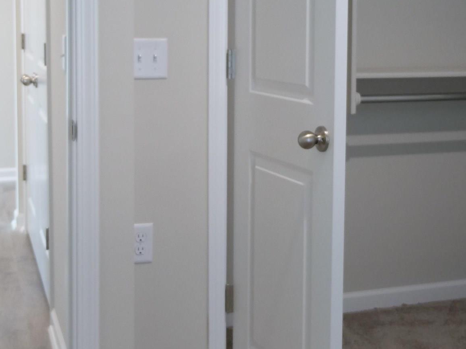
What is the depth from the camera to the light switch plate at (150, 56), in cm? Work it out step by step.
Edges: (150, 38), (150, 79)
True span across the line of sight: about 12.2 cm
Apparent span = 79 - 38 = 41 px
Focal length: about 860 px
Distance = focal length * true span / apparent span = 860 * 12.2 / 41 = 255.9 cm
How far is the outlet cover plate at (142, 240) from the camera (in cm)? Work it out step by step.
Edges: (143, 223), (143, 263)
True span across the line of sight: about 12.0 cm
Apparent span = 263 - 223 = 40 px
Distance = focal length * true span / apparent span = 860 * 12.0 / 40 = 258.0 cm
